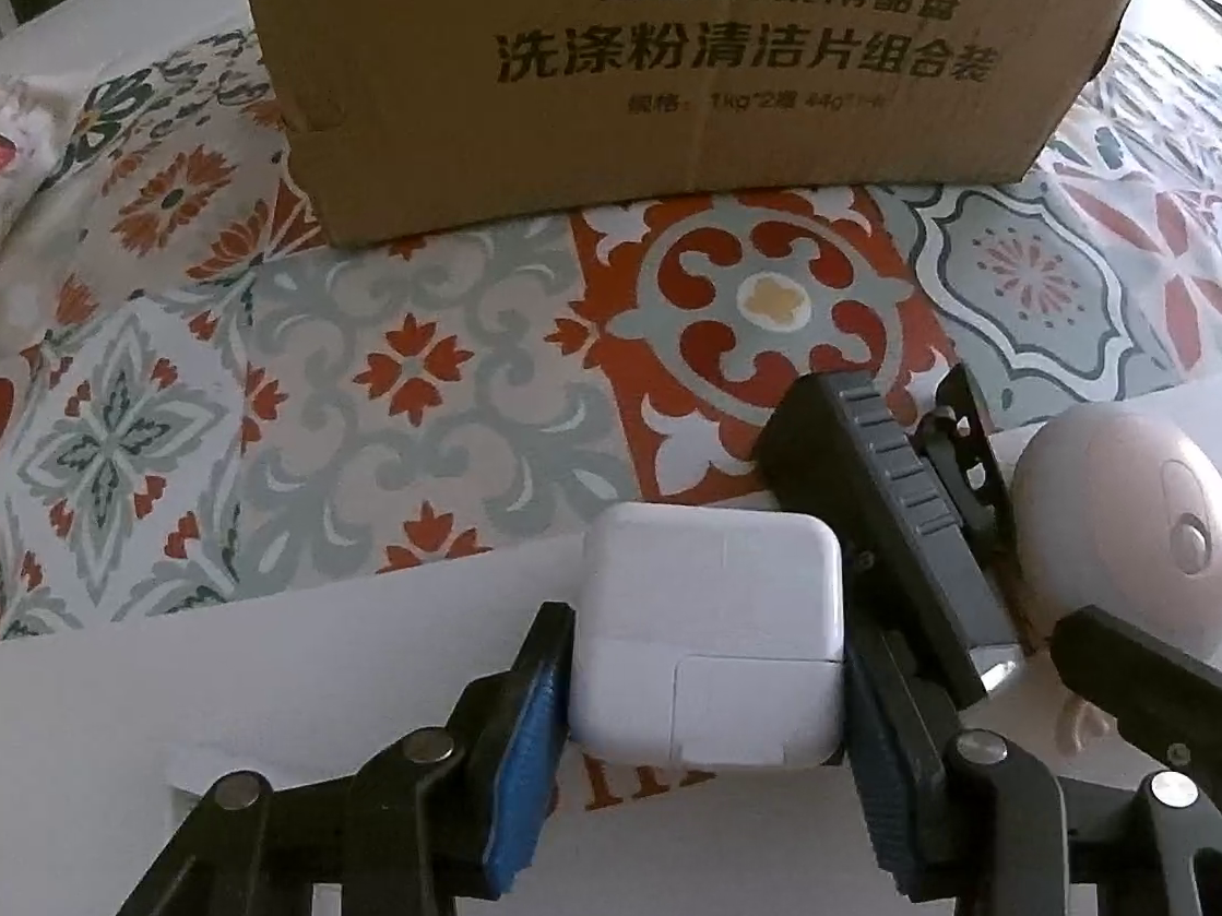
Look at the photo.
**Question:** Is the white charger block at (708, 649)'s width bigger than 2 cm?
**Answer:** Yep

